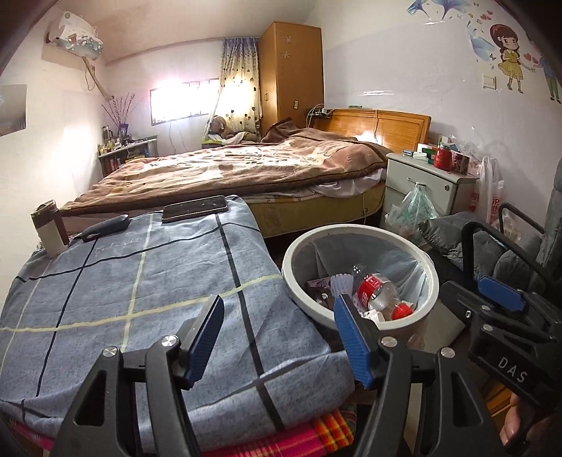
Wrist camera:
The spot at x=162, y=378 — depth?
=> 0.052 m
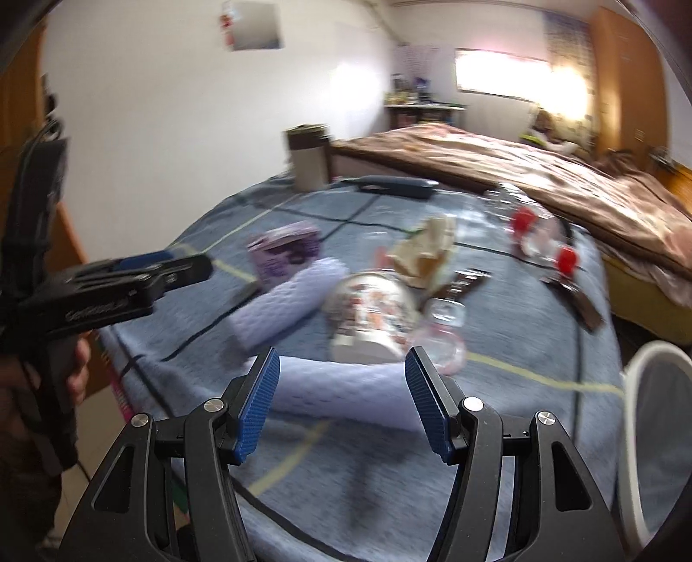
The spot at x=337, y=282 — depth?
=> 0.235 m
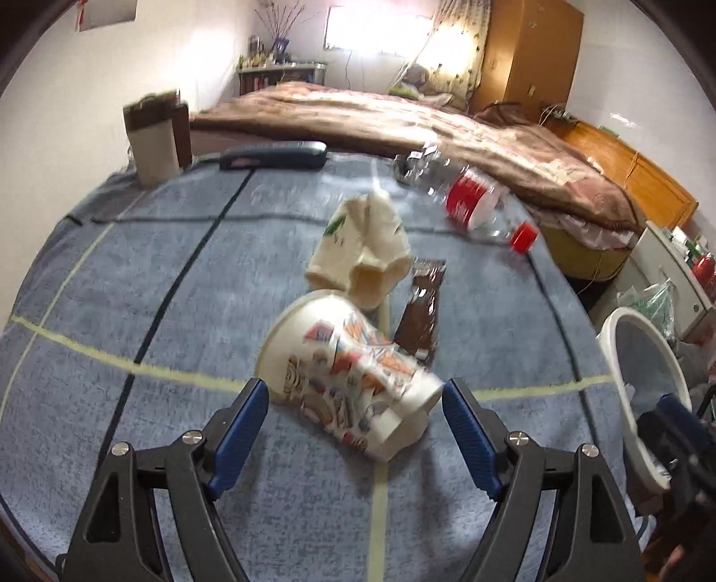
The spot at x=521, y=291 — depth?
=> 0.210 m
